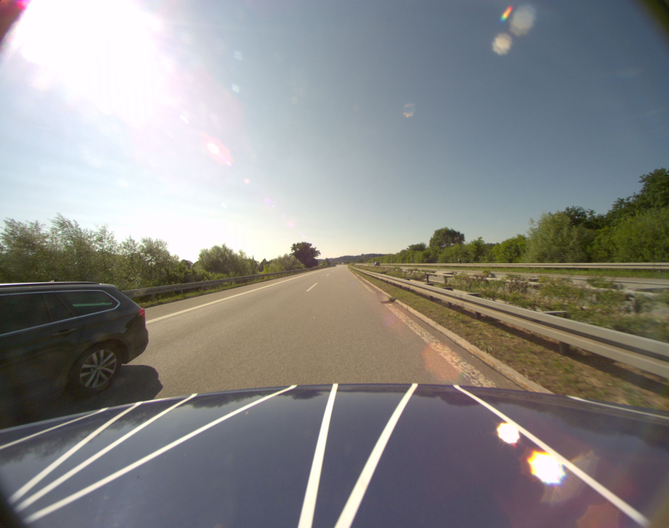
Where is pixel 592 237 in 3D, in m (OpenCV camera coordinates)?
(20.22, -2.32, 18.48)

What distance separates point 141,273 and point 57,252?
5.13 meters

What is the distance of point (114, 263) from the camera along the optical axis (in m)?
15.0

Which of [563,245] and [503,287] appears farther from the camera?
[563,245]

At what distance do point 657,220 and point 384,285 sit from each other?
55.1 ft

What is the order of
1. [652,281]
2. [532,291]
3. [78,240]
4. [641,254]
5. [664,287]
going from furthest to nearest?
[641,254] → [78,240] → [652,281] → [664,287] → [532,291]

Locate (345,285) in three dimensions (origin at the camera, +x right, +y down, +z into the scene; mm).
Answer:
(762, 1448, 17646)

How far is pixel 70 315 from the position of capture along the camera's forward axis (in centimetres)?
277

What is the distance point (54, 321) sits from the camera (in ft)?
8.66

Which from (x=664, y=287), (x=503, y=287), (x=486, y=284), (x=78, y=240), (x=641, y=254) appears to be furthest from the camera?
(x=641, y=254)

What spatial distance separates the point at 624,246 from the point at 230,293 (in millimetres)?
25795

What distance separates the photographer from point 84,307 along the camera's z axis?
3.02 metres

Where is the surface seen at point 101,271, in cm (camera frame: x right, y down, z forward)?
(-1423, 27, 1424)

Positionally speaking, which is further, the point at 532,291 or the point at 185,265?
the point at 185,265

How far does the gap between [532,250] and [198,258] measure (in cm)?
3533

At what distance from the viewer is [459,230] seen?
2844 inches

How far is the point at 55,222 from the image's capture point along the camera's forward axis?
12.7 m

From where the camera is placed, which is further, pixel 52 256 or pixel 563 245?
pixel 563 245

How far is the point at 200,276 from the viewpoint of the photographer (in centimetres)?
1893

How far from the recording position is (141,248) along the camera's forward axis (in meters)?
18.7

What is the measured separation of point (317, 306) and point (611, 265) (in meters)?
17.3

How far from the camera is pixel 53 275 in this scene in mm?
12352

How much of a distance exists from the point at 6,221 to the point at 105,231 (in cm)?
378
